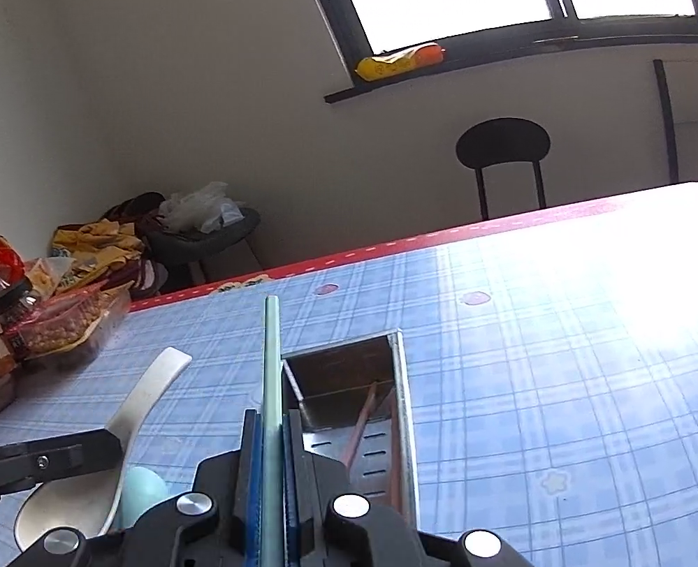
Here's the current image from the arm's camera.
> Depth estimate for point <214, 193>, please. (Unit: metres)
1.120 m
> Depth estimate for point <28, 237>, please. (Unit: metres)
0.906 m
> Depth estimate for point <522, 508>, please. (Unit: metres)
0.191 m
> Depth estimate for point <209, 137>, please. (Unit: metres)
1.241 m
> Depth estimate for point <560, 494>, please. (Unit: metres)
0.190 m
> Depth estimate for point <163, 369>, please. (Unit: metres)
0.203 m
